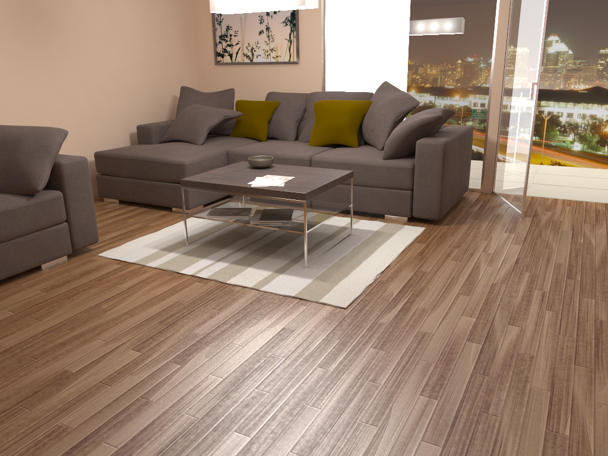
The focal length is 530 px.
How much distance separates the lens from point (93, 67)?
18.7ft

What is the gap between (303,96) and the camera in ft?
20.2

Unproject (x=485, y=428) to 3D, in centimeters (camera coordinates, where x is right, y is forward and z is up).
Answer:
(73, 213, -81)

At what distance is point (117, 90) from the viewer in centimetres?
603

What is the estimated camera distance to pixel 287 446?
205cm

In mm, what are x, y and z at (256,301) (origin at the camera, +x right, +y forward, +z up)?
(-299, 3293, -459)

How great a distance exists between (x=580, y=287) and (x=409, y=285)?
3.61 ft

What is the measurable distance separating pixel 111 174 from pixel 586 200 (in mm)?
4954

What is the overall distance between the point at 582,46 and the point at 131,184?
7.52 metres

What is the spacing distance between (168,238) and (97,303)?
4.14 feet

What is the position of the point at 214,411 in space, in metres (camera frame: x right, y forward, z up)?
(-0.38, 2.26, -0.79)

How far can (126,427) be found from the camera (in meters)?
2.17

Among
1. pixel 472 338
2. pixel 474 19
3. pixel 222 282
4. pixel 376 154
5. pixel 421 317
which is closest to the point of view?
pixel 472 338

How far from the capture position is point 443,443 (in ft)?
6.71

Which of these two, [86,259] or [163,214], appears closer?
[86,259]

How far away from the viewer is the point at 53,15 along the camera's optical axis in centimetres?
521

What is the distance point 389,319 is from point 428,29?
3.86 metres

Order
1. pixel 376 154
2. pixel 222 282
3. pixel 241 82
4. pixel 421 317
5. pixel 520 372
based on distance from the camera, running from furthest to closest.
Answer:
pixel 241 82
pixel 376 154
pixel 222 282
pixel 421 317
pixel 520 372

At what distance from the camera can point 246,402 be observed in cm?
231

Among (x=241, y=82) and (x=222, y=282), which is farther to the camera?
(x=241, y=82)

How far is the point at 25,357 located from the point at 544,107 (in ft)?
29.9

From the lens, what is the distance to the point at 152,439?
210 cm

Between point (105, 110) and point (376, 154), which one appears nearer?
point (376, 154)
